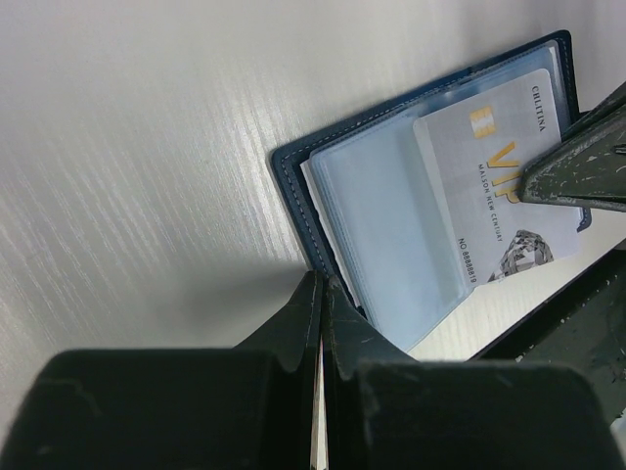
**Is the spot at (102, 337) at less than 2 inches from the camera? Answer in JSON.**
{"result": false}

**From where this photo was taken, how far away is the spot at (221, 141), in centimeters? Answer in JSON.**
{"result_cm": 12.9}

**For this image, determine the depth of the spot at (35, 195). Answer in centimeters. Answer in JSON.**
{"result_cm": 10.6}

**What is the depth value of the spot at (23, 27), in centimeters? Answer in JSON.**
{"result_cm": 10.0}

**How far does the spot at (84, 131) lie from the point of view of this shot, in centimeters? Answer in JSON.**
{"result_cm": 11.0}

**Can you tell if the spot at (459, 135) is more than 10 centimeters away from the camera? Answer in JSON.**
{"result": true}

